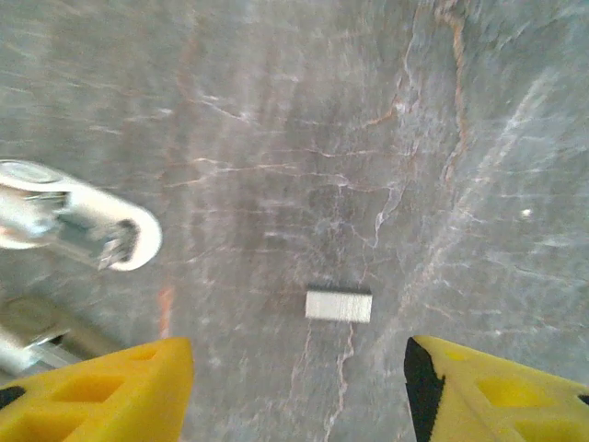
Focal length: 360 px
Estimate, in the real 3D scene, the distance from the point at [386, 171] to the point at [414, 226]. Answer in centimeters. approximately 2.5 centimeters
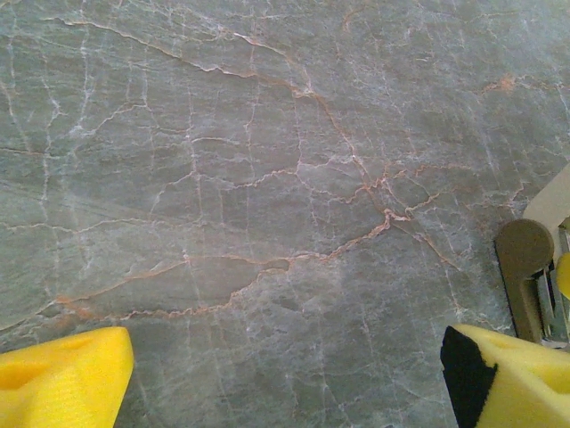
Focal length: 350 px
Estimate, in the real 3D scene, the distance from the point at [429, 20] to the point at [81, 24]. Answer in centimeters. approximately 19.5 centimeters
